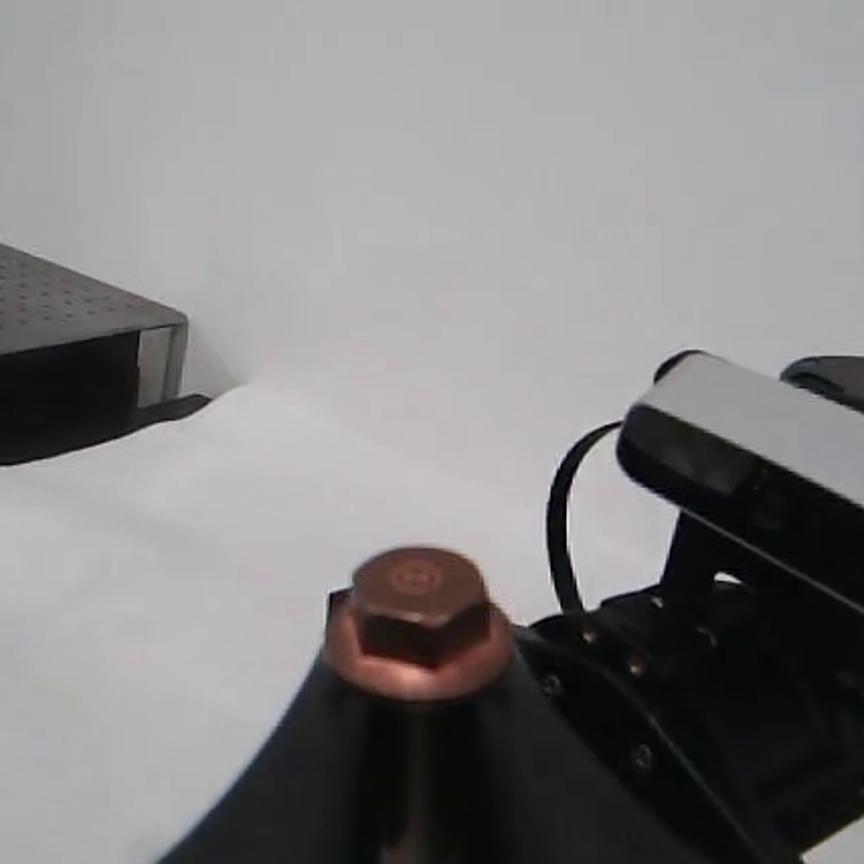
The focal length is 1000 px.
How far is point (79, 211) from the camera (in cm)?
92.9
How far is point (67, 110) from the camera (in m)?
0.902
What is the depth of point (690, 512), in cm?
20.0
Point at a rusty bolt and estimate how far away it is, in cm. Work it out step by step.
Location: (417, 632)
Endpoints: (328, 624), (506, 624)
Apparent size = 506 - 328 = 178 px
True size ≈ 1.9 cm
Depth = focal length × true size / apparent size = 1000 × 1.9 / 178 = 10.7 cm
